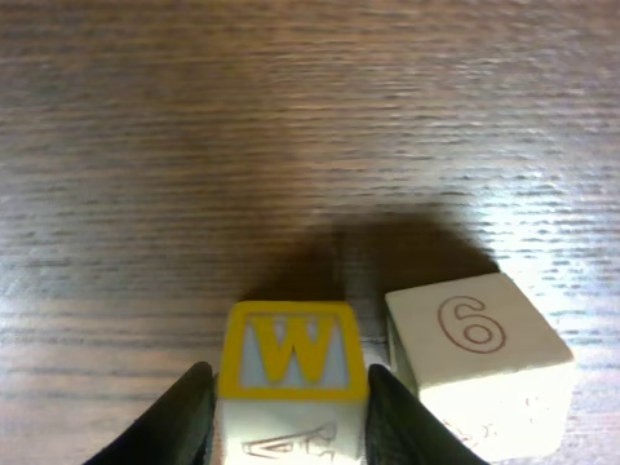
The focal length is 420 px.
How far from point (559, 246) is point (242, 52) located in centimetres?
8.6

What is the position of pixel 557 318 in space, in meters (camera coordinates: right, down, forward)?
(0.067, 0.023, 0.117)

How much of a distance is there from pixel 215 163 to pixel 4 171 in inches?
1.72

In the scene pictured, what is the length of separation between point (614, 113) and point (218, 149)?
0.08 metres

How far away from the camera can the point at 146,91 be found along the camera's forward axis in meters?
0.08

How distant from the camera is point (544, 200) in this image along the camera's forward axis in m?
0.10

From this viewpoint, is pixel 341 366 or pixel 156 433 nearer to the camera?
pixel 156 433

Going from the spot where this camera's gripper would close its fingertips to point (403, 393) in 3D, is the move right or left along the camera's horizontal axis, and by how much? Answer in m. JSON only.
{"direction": "right", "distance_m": 0.023}

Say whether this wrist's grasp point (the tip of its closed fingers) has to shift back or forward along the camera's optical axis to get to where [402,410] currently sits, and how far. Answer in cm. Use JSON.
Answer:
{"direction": "back", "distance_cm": 2.3}

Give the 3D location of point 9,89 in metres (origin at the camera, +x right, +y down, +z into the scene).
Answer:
(-0.057, -0.027, 0.075)

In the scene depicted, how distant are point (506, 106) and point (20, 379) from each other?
14.0cm

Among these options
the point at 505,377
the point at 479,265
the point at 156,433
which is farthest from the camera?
the point at 479,265

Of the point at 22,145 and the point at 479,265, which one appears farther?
the point at 479,265

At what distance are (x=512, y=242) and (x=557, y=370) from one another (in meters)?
0.03

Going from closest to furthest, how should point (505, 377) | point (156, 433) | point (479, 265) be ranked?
1. point (156, 433)
2. point (505, 377)
3. point (479, 265)

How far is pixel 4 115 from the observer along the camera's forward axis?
0.08m

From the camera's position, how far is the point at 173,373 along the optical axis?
0.12 m

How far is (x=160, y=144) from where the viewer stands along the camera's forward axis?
0.08 metres

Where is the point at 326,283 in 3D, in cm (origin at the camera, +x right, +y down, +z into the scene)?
(0.4, 1.3, 10.4)

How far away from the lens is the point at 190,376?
0.270 ft

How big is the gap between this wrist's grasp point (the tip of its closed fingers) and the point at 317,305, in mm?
19

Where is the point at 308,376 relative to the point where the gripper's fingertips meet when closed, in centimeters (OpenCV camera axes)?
(0.5, -0.6, -1.2)

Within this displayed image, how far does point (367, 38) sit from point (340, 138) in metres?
0.02

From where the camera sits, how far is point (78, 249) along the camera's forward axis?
94 millimetres

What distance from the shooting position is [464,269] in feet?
0.35

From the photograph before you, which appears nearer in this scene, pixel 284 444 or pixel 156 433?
pixel 156 433

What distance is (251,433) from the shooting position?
0.08 m
